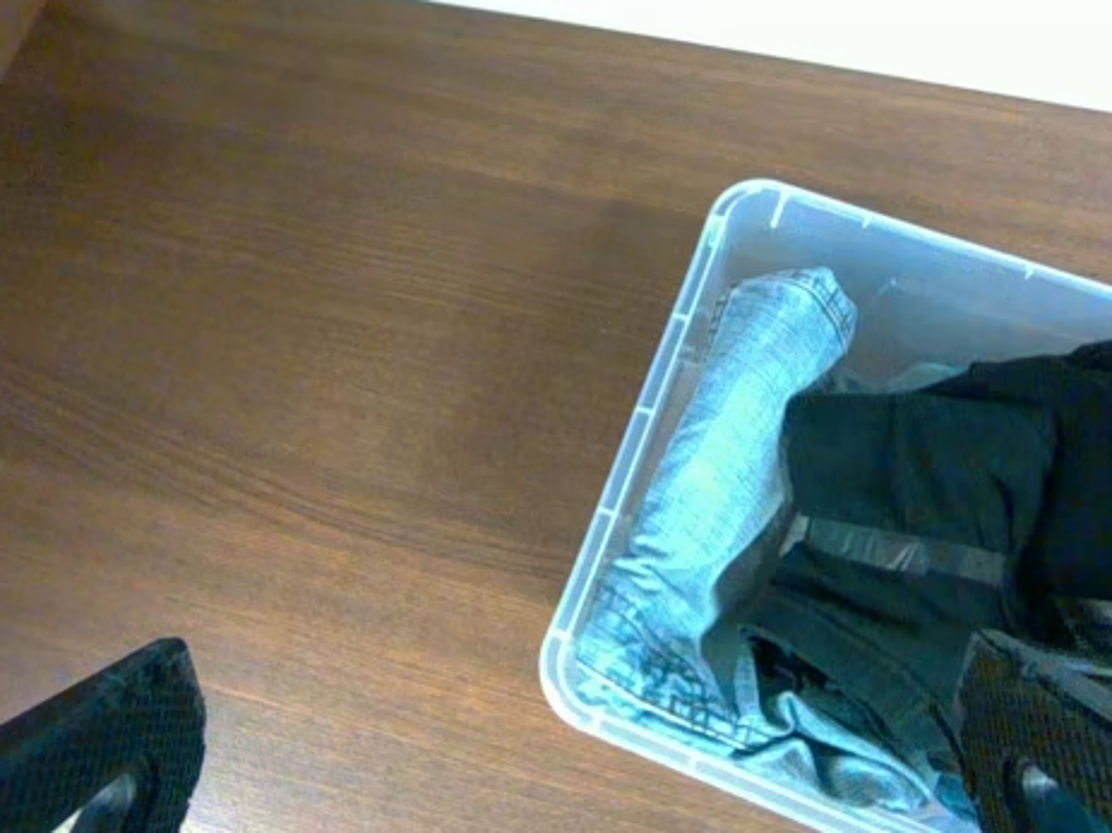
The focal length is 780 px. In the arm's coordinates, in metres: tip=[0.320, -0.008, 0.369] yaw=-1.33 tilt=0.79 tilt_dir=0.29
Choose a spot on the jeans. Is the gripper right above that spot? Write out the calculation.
Jeans: pixel (740, 450)
Spot straight below the gripper: (607, 674)
Gap right in the picture ≈ 0.062 m
Gap up in the picture ≈ 0.100 m
Picture right, in the arm's axes = (cos(yaw), sin(yaw)) = (cos(-1.33), sin(-1.33)) = (0.238, -0.971)
Picture up, in the arm's axes = (-sin(yaw), cos(yaw)) = (0.971, 0.238)
Move = gap right × picture right + gap up × picture up = 0.062 × (0.238, -0.971) + 0.100 × (0.971, 0.238) = (0.112, -0.036) m
Goal = tip + move = (0.320, -0.008) + (0.112, -0.036) = (0.432, -0.044) m
Distance to move = √(0.112² + (-0.036)²) = 0.118 m
Lined up (within 0.02 m)? 0.118 ≥ 0.02, so no
